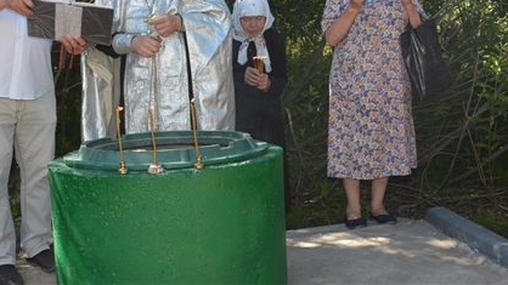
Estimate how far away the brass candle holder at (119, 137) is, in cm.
337.9
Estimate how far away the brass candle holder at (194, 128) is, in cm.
336.6
